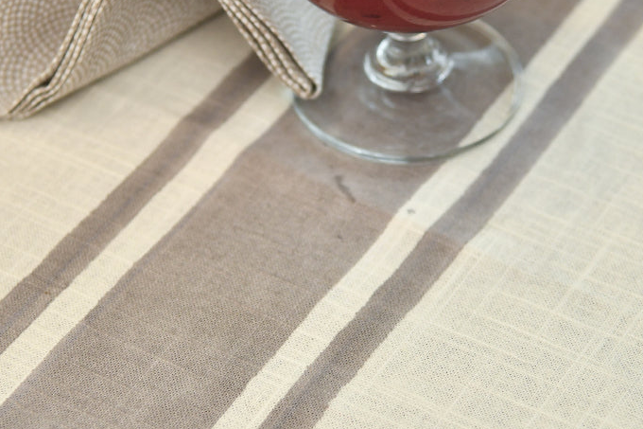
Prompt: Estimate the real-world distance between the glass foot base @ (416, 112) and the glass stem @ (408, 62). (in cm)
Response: Roughly 1.8 centimetres in a straight line.

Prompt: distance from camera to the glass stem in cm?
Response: About 56.8 centimetres from the camera.

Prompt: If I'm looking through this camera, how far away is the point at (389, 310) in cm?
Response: I'd say 51.1 centimetres.

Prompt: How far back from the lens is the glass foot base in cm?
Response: 56.0 centimetres from the camera.

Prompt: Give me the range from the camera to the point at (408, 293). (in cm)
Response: 51.5 centimetres, roughly.

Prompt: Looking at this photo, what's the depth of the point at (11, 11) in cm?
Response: I'd estimate 55.7 centimetres.

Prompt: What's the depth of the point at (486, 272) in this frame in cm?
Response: The point at (486, 272) sits about 51.8 centimetres away.

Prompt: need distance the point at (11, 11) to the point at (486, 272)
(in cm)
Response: About 16.0 centimetres apart.

